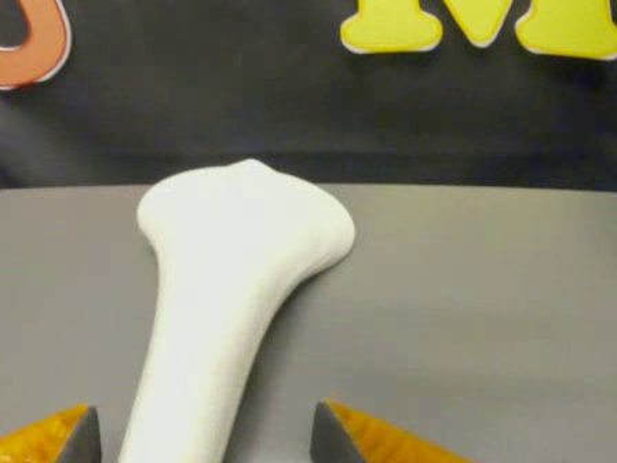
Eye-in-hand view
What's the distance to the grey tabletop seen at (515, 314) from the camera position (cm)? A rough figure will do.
20 cm.
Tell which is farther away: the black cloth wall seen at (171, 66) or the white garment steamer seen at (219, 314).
I think the black cloth wall.
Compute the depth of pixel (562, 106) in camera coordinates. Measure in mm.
494 mm.
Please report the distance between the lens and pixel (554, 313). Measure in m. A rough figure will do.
About 0.20 m.
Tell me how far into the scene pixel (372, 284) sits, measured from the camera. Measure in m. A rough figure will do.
Maybe 0.23 m.
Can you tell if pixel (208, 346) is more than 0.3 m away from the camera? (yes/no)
No
